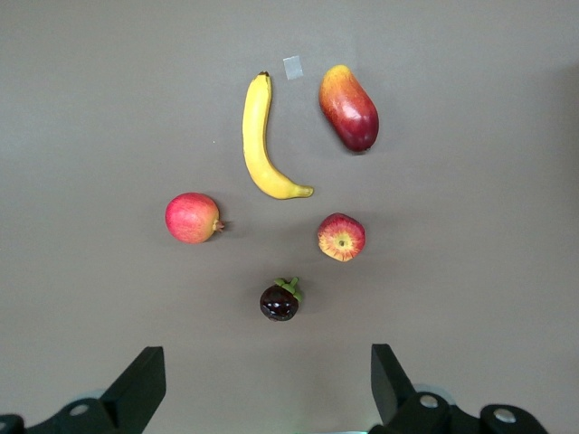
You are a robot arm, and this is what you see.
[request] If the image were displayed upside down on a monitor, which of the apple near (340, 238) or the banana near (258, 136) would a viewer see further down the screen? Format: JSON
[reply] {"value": "the banana"}
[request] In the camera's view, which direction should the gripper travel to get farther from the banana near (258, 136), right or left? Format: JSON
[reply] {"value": "right"}
